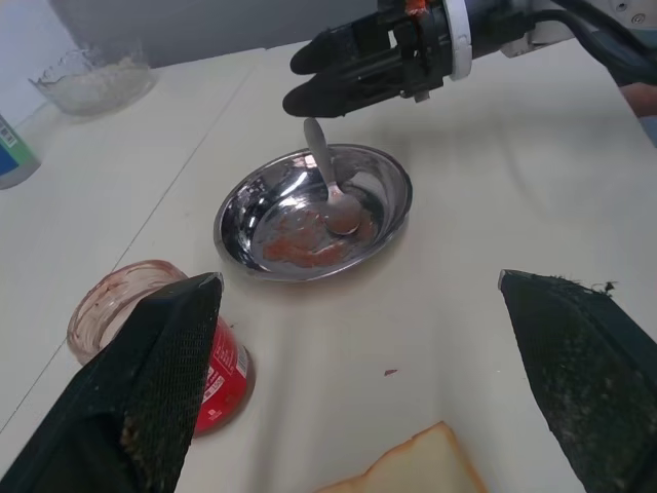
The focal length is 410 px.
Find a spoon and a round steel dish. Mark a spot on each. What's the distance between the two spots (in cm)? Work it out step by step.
Spoon: at (341, 216), depth ~ 29.0 cm
Round steel dish: at (279, 200), depth ~ 31.2 cm
Offset in the image plane ~ 4.8 cm
Depth offset = 31.2 - 29.0 = 2.2 cm
Straight-line distance = sqrt(offset in the image plane**2 + depth offset**2) = sqrt(4.8**2 + 2.2**2) = 5.3 cm
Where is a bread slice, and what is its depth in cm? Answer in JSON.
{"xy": [427, 464], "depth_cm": 15.9}
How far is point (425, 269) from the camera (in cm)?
24.3
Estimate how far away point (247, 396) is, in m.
0.213
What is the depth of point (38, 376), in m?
0.261
